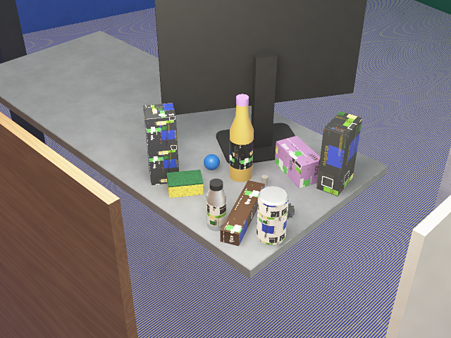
> 0.64 meters: is the box located at (338, 153) farther than that from the camera?
yes
> Depth estimate for pixel (227, 243), please.
1.31 meters
> In this picture, how far from the camera is the sponge located at (184, 183)?
1.43 meters
> Say which is more distant from the camera: pixel (424, 25) or pixel (346, 91).
pixel (424, 25)
> If I'm looking through this camera, how far away is the monitor located at (256, 57)?
1.45 meters
> So how far is the monitor located at (256, 57) from pixel (9, 80)?
0.94 meters
> Which one is more distant from the lens: pixel (264, 236) or pixel (80, 56)?
pixel (80, 56)
> Which is the more faraway one, pixel (258, 218) or pixel (9, 80)?
pixel (9, 80)
